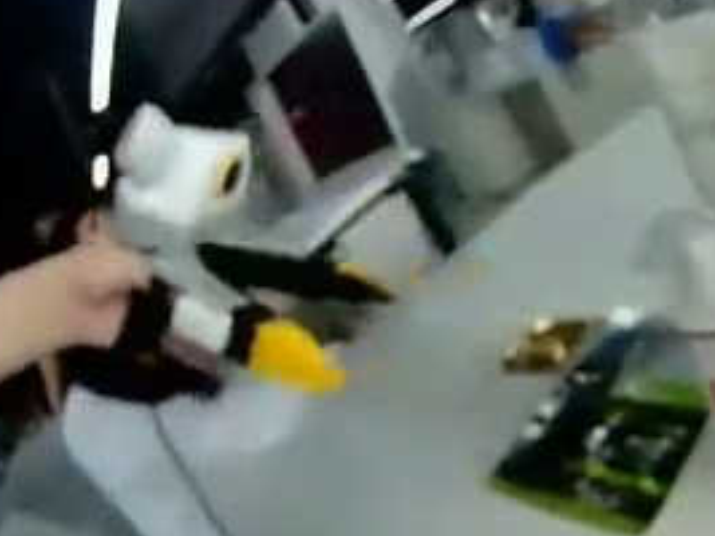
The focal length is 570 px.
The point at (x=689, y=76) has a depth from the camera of 18.6 cm.
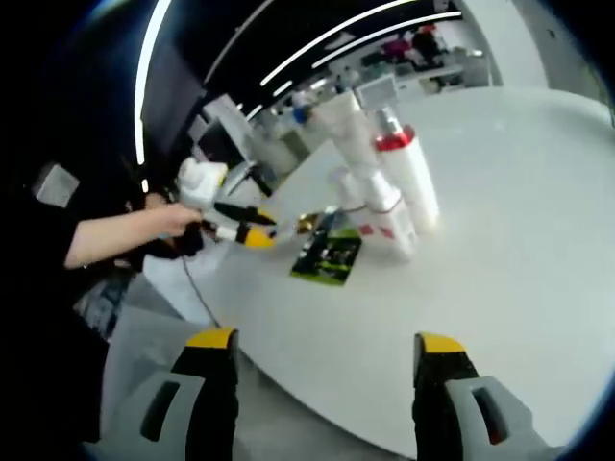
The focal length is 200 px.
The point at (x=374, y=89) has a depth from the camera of 135.2 cm.
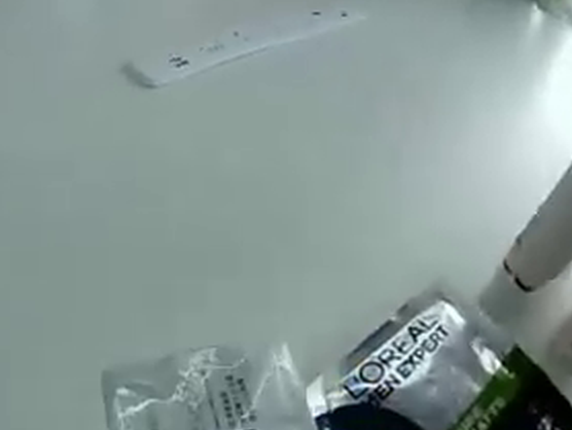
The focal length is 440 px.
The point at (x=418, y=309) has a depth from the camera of 22.4 cm.
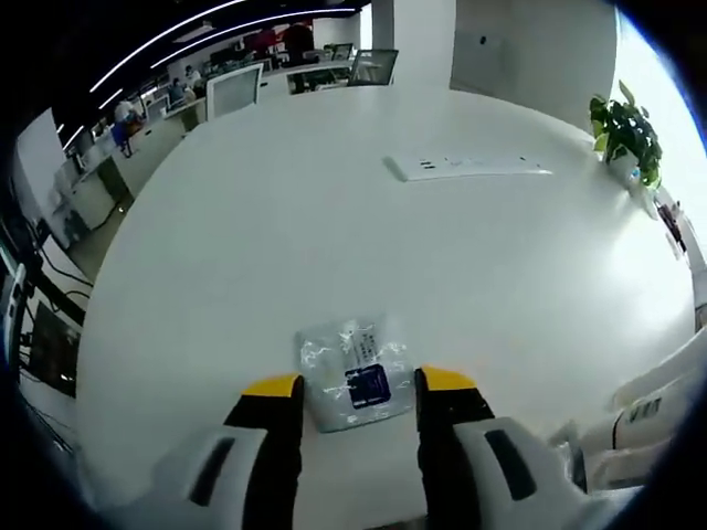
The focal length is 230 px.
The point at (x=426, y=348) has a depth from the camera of 12.9 cm.
